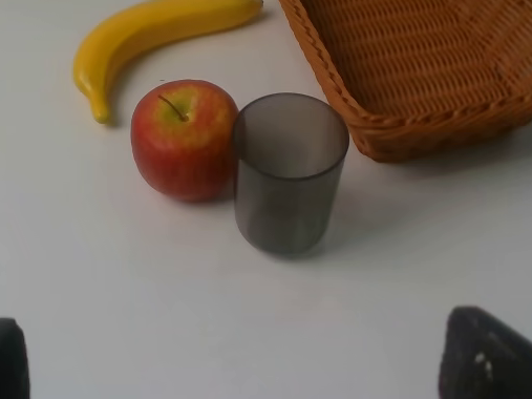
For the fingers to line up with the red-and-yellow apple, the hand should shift 0.022 metres left.
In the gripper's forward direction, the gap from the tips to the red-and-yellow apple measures 0.286 metres.
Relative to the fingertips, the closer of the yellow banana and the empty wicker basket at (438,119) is the empty wicker basket.
